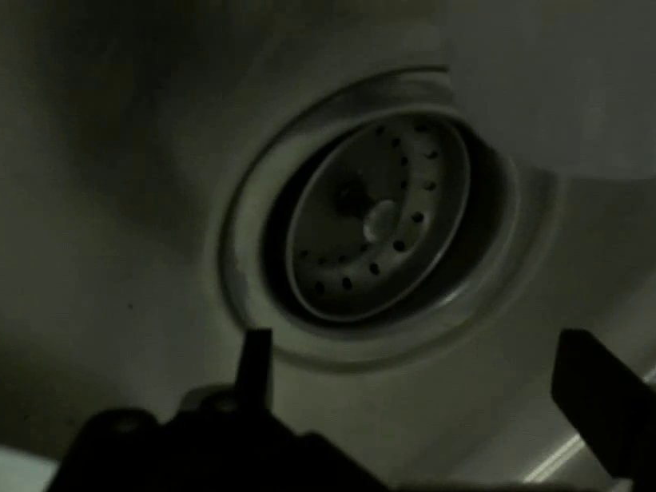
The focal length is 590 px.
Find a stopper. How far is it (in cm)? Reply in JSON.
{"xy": [379, 222], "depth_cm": 18.6}
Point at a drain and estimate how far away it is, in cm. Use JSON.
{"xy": [355, 344], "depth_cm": 21.7}
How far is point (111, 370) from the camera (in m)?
0.191
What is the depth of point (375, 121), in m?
0.161
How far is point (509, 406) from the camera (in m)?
0.275
